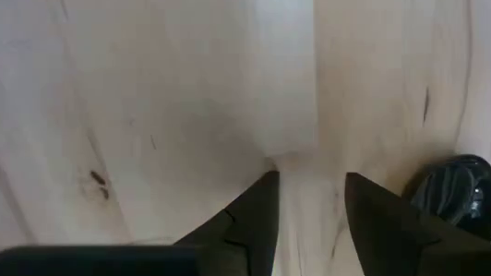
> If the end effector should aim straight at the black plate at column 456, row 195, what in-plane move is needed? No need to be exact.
right: 56 mm / down: 7 mm
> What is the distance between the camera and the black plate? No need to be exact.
116 mm
